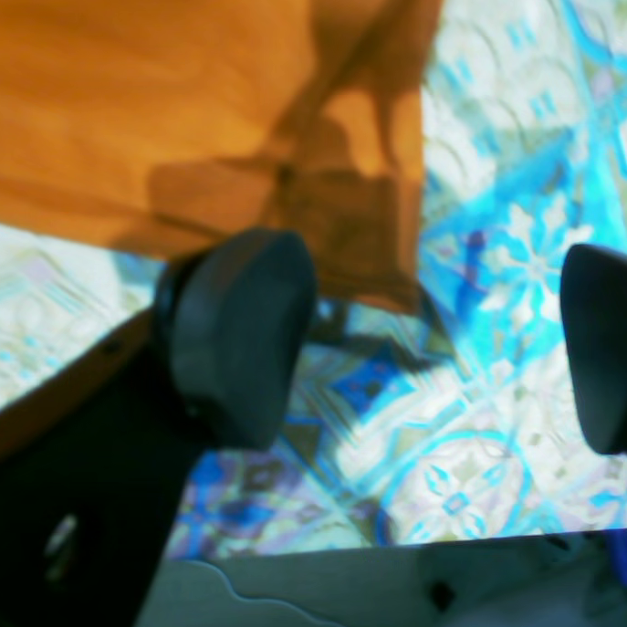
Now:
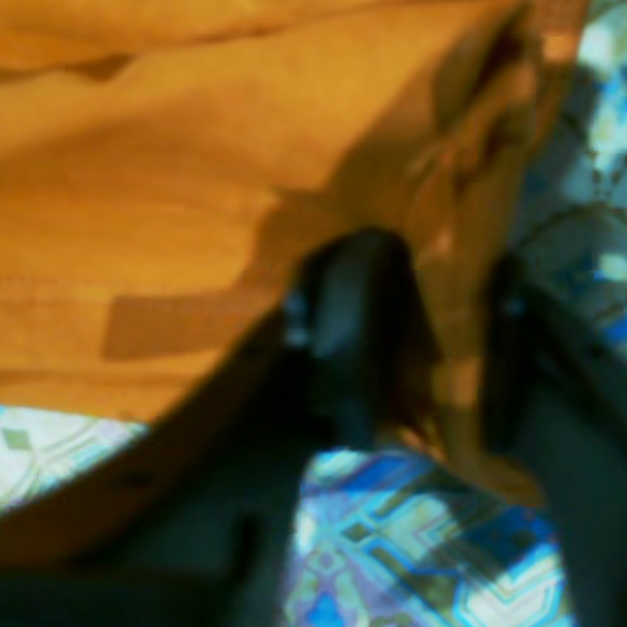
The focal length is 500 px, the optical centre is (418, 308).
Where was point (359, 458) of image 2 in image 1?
hidden
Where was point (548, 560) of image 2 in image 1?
[391, 405]
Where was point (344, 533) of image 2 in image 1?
hidden
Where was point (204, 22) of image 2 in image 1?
out of view
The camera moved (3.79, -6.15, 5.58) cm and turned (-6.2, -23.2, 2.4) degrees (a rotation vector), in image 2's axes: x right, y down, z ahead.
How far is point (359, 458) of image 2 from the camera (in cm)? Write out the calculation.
Match in image 1: hidden, so can't triangulate
Depth by eye ≈ 13.9 cm
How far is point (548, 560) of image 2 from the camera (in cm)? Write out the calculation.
Match in image 1: (391, 405)
Lens distortion: small
Without the rotation = (391, 405) rotated by (6.2, 23.2, -2.4) degrees = (603, 350)
Shift in y = 350 − 560 = -210 px
Pixels from centre = 350 − 308 = 42 px
Depth = (focal length × move down − pixels from centre × move ahead) / shift = (500 × (-6.15) − 42 × 5.58) / (-210) = (-3075 − 234.36) / (-210) = -3309.36 / (-210) = 15.8 cm
